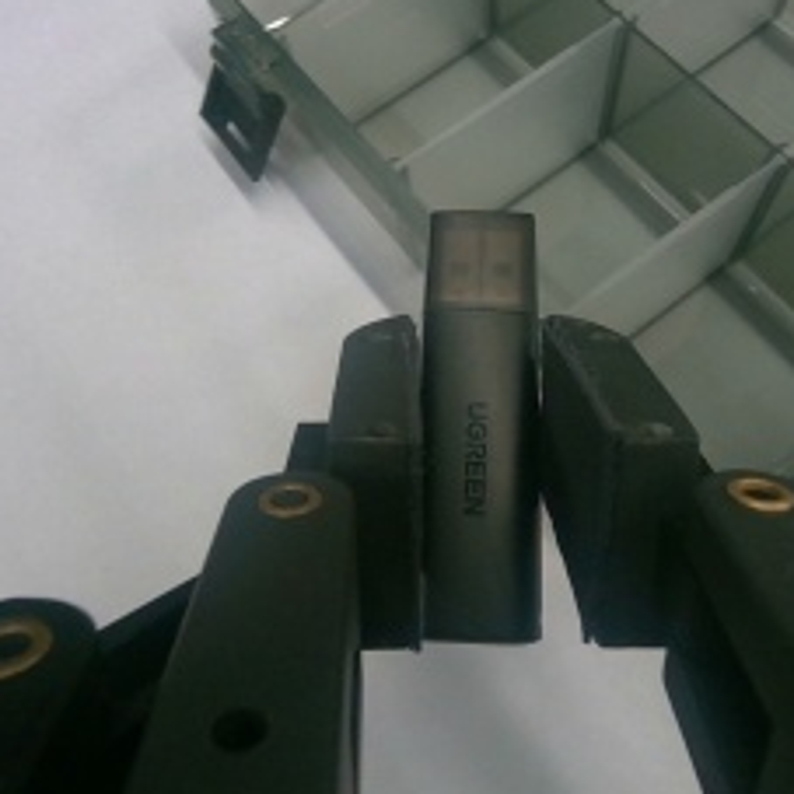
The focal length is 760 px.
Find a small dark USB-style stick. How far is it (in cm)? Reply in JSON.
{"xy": [480, 397], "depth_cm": 10.2}
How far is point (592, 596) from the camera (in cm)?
8.3
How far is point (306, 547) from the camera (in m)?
0.07
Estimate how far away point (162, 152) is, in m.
0.22
